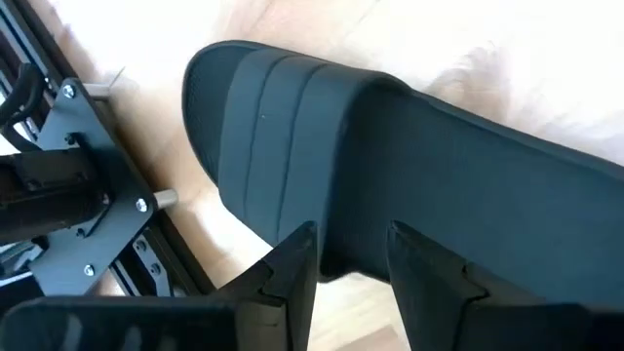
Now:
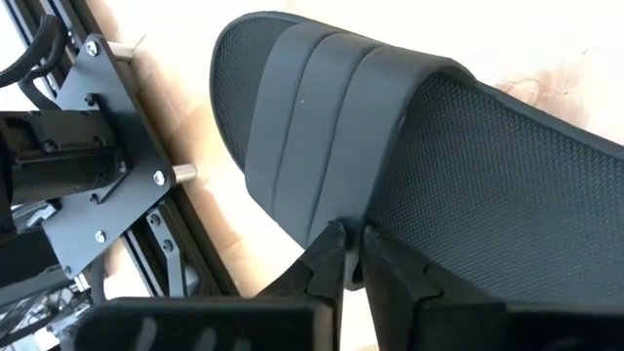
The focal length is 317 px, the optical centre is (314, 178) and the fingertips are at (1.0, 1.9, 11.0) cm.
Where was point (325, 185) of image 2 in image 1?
[285, 189]
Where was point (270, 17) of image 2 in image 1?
[231, 45]
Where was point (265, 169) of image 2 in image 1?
[234, 182]
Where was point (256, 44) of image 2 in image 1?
[221, 71]
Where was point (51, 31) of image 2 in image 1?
[28, 79]
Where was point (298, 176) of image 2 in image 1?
[262, 185]
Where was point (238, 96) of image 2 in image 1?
[208, 118]
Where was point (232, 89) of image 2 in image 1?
[202, 112]
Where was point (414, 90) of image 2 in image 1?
[354, 99]
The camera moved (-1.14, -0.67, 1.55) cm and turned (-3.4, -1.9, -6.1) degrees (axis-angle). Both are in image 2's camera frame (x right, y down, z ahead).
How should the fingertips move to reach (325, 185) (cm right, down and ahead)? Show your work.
Same point in image 1: (285, 189)
Lens distortion: small
Without the rotation = (285, 189) rotated by (3.4, 1.9, 6.1) degrees = (296, 168)
Disparity in x = 296 − 325 = -29 px
Pixels from centre = 296 − 314 = -18 px
Depth = (focal length × move right − pixels from centre × move ahead) ÷ disparity = (317 × (-1.14) − (-18) × 1.55) ÷ (-29) = (-361.38 − (-27.9)) ÷ (-29) = -333.48 ÷ (-29) = 11.5 cm
Right of the camera = (x − centre x) × depth ÷ focal length = (325 − 314) × 11.5 ÷ 317 = 0.4 cm
Down from the camera = (y − centre y) × depth ÷ focal length = (185 − 178) × 11.5 ÷ 317 = 0.3 cm
Offset = (right, down, depth) − fingertips = (0.4, 0.3, 11.5) − (1.0, 1.9, 11.0) = (-0.6, -1.6, 0.5) cm
Is that point where the fingertips would close? maybe
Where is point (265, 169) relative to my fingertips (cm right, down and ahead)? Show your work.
Same point in image 1: (234, 182)
Lens distortion: small
Without the rotation = (234, 182) rotated by (3.4, 1.9, 6.1) degrees = (246, 155)
Disparity in x = 246 − 265 = -19 px
Pixels from centre = 246 − 314 = -68 px
Depth = (focal length × move right − pixels from centre × move ahead) ÷ disparity = (317 × (-1.14) − (-68) × 1.55) ÷ (-19) = (-361.38 − (-105.4)) ÷ (-19) = -255.98 ÷ (-19) = 13.5 cm
Right of the camera = (x − centre x) × depth ÷ focal length = (265 − 314) × 13.5 ÷ 317 = -2.1 cm
Down from the camera = (y − centre y) × depth ÷ focal length = (169 − 178) × 13.5 ÷ 317 = -0.4 cm
Offset = (right, down, depth) − fingertips = (-2.1, -0.4, 13.5) − (1.0, 1.9, 11.0) = (-3.1, -2.3, 2.5) cm
Is that point where the fingertips would close? no
